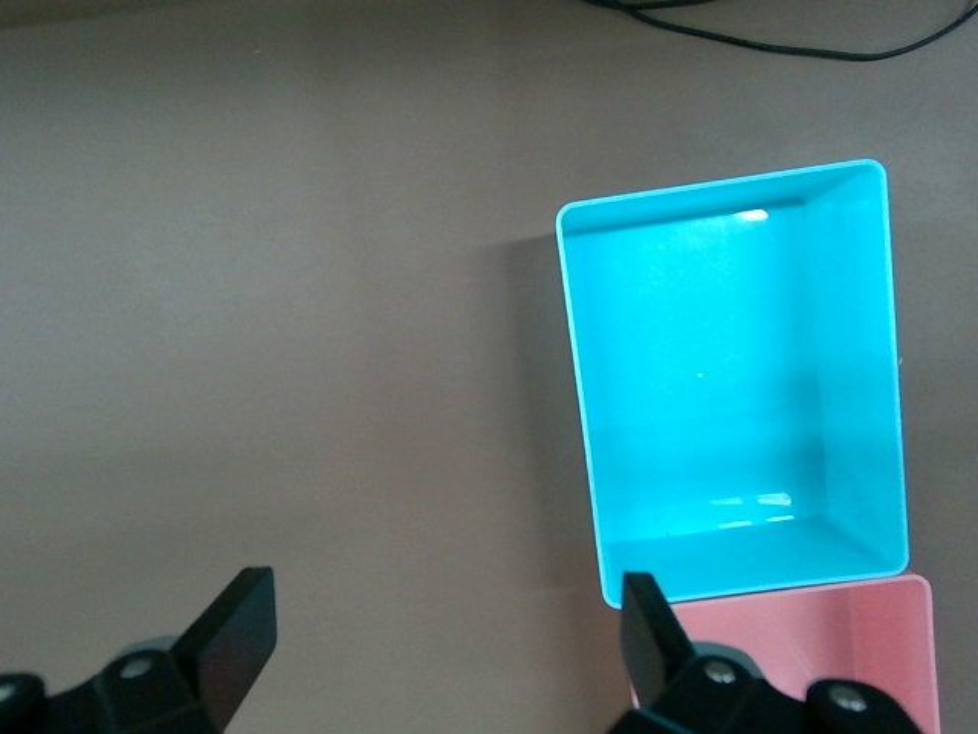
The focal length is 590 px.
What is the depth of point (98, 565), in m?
0.586
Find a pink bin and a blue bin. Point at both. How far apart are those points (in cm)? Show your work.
Pink bin: pixel (867, 630), depth ~ 55.2 cm
Blue bin: pixel (731, 320), depth ~ 53.8 cm
Offset in the image plane ~ 32.1 cm
Depth offset = 55.2 - 53.8 = 1.4 cm
Total distance = sqrt(offset in the image plane**2 + depth offset**2) = sqrt(32.1**2 + 1.4**2) = 32.1 cm
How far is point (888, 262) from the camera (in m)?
0.433
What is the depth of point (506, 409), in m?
0.555
